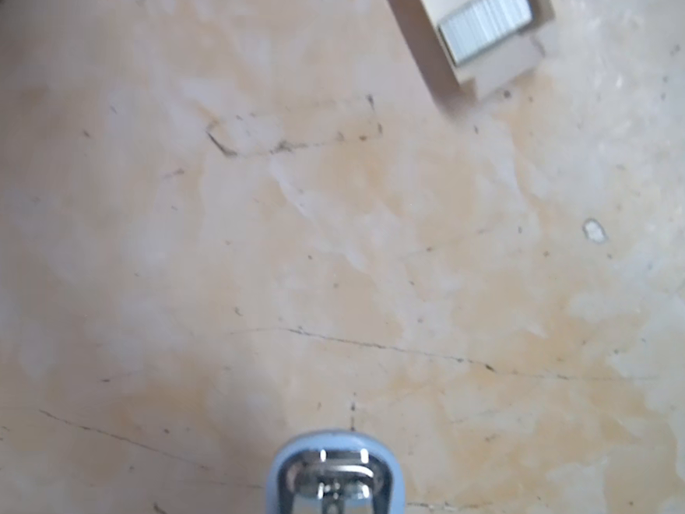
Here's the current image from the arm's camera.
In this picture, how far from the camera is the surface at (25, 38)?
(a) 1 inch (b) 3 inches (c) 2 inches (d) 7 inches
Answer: d
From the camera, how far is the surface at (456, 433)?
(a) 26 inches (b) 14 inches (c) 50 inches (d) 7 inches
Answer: d
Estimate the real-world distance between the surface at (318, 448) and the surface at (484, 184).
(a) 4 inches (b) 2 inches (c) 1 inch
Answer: a
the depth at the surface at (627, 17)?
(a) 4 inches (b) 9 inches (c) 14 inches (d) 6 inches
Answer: d
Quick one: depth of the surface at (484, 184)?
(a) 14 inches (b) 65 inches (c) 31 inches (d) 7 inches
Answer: d
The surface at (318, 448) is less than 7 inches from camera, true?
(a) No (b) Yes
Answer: b
